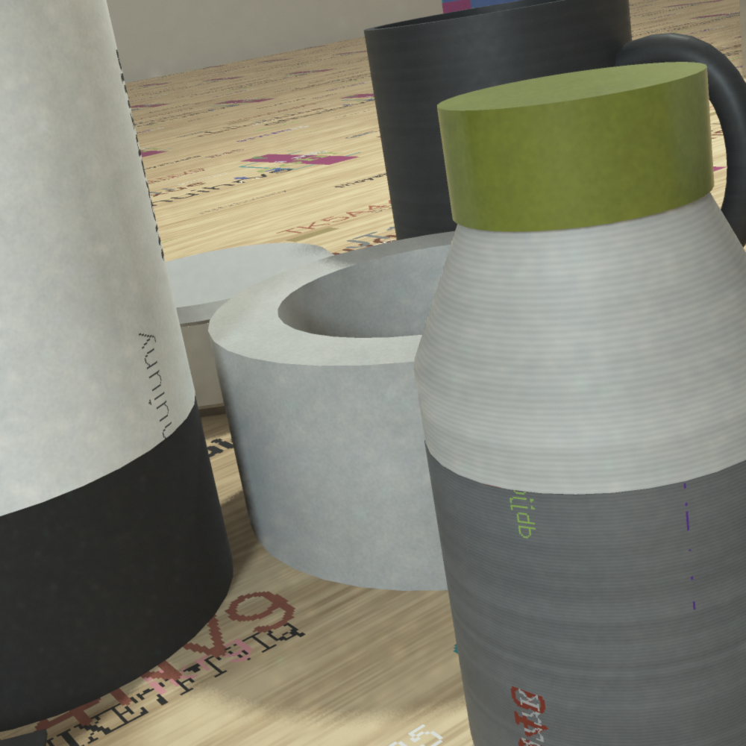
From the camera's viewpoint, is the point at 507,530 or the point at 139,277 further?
the point at 139,277

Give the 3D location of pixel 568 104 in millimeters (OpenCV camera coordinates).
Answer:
(20, -27, 111)

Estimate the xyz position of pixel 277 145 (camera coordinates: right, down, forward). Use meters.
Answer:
(-0.085, -0.203, 0.989)

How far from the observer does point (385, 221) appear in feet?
1.906

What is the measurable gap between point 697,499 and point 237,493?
0.578ft

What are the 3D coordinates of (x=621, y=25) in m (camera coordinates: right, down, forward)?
(0.068, -0.094, 0.301)

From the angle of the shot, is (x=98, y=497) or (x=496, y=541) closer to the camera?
(x=496, y=541)

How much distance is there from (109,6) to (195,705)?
9.358ft

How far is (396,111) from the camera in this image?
30.9cm

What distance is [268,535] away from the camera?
243 mm

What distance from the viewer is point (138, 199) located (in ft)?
0.675

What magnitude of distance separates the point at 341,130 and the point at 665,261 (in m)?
0.930

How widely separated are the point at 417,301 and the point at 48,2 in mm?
136

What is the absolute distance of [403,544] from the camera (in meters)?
0.217

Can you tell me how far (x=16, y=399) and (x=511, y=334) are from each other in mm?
99

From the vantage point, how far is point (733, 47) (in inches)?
45.67

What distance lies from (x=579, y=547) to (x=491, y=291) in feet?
0.096

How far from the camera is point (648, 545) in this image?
11.9 cm

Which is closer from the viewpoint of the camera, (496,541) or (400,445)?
(496,541)

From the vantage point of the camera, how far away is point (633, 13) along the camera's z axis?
2.102 metres

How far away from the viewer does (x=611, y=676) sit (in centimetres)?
12.5
